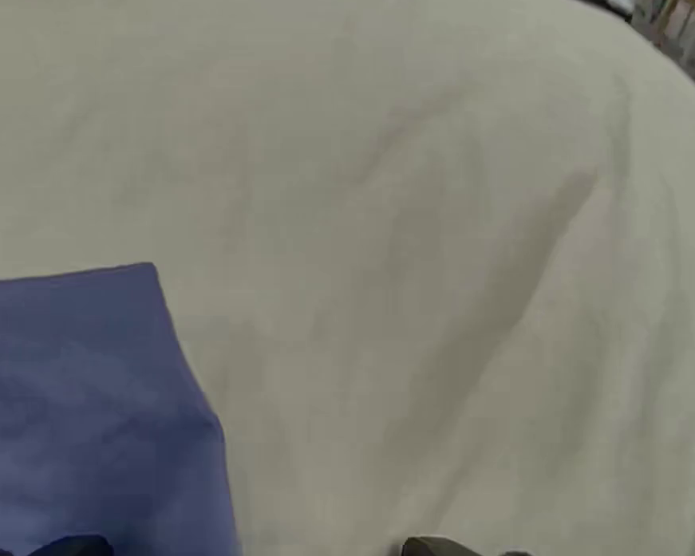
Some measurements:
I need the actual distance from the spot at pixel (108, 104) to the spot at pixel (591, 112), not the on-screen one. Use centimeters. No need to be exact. 31
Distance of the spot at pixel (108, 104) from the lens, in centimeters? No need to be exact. 20
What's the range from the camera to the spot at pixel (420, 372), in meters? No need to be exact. 0.14
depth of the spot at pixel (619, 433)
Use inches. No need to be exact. 5
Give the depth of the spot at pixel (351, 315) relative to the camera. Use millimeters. 145
